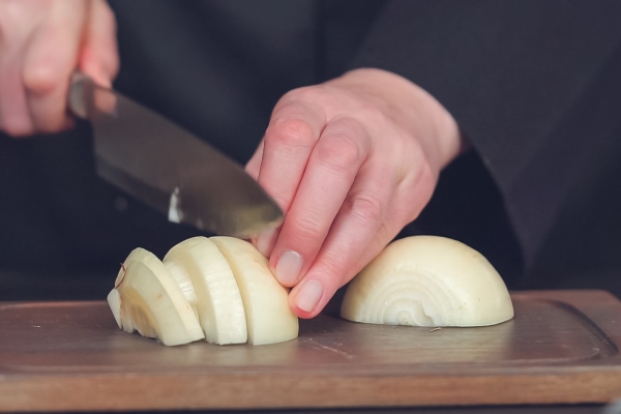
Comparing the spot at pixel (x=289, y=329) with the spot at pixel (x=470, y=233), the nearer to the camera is the spot at pixel (x=289, y=329).
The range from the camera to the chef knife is 68.9 centimetres.
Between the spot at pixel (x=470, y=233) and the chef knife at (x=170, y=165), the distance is 20.0 centimetres.
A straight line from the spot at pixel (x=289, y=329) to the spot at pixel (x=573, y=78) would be 24.5 centimetres long.
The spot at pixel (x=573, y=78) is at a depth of 74.4 centimetres.
